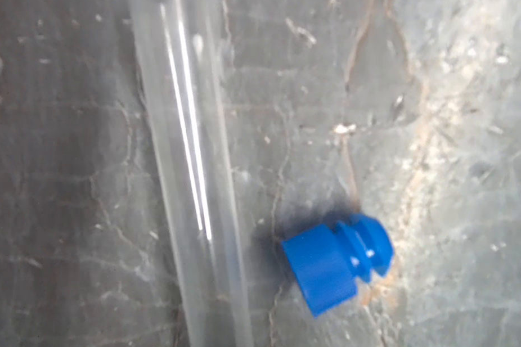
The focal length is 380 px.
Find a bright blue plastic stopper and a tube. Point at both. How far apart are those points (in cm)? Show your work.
Bright blue plastic stopper: pixel (334, 255), depth ≈ 7.5 cm
Tube: pixel (176, 12), depth ≈ 7.8 cm
Offset across the image ≈ 5.6 cm
Depth offset = 7.8 - 7.5 = 0.3 cm
Distance = sqrt(offset across the image^2 + depth offset^2) = sqrt(5.6^2 + 0.3^2) = 5.6 cm
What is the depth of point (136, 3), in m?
0.078
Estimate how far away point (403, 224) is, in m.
0.085
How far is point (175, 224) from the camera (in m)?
0.087
